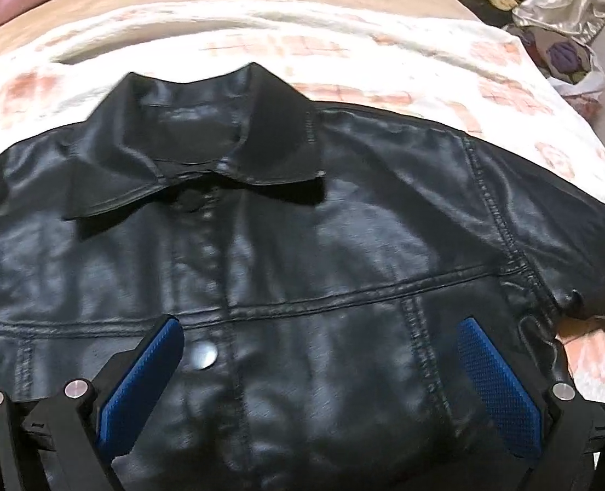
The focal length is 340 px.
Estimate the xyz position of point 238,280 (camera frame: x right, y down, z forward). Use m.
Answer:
(-0.037, 0.020, 0.190)

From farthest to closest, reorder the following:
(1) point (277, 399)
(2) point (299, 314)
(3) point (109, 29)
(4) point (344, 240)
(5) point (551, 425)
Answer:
(3) point (109, 29)
(4) point (344, 240)
(2) point (299, 314)
(1) point (277, 399)
(5) point (551, 425)

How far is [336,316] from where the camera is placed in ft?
0.611

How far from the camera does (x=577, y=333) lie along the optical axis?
0.630ft

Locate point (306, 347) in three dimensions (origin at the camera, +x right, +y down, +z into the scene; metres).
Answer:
(0.002, 0.055, 0.175)

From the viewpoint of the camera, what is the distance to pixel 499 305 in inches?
7.56

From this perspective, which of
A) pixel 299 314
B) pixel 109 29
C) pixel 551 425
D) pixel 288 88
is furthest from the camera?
pixel 109 29

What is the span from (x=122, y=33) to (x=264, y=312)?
0.366 m

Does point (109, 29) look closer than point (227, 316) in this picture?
No

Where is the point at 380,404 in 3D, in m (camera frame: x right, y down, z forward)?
(0.040, 0.085, 0.161)

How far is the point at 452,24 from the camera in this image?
0.488 metres

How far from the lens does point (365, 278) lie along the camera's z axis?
199 millimetres

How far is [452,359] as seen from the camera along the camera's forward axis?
0.175 metres

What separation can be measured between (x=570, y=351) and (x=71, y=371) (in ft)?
1.089

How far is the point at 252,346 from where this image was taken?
6.77 inches

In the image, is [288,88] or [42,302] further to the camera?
[288,88]

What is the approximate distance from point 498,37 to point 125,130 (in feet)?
2.138

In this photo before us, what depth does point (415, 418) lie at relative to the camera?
0.517ft

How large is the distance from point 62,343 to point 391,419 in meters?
0.189

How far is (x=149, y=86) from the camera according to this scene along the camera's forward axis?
0.253 m

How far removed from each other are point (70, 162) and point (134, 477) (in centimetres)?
21.1

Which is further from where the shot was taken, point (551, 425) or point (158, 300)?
point (158, 300)

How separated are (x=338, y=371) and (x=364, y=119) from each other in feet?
0.655
